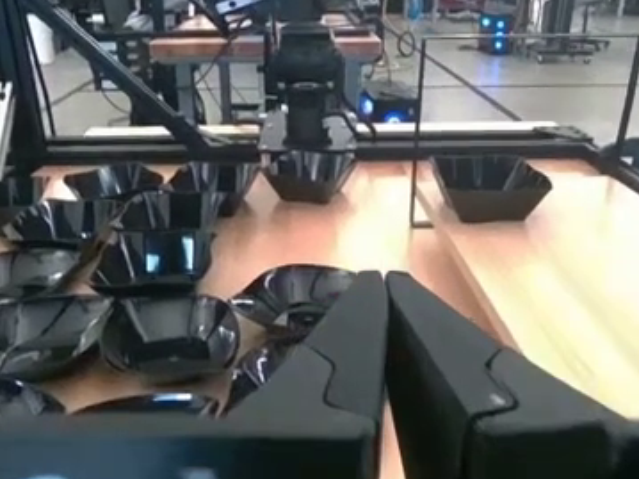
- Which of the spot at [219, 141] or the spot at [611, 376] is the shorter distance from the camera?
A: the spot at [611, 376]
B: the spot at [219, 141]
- A
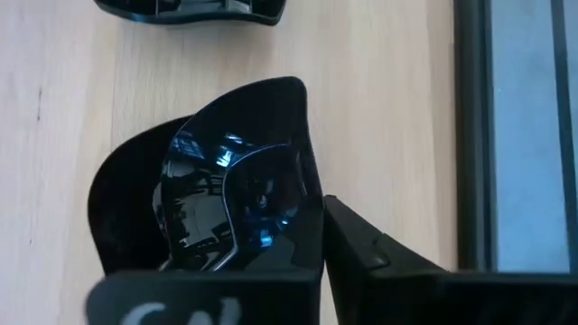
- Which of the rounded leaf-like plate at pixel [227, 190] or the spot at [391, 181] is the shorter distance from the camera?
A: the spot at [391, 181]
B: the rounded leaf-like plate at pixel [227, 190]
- B
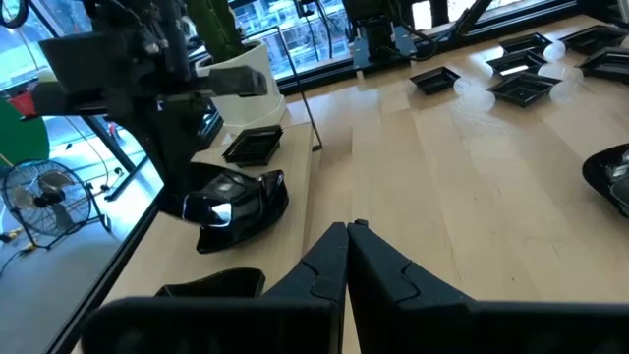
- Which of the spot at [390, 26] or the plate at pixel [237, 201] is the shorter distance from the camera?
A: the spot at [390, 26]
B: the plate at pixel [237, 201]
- B
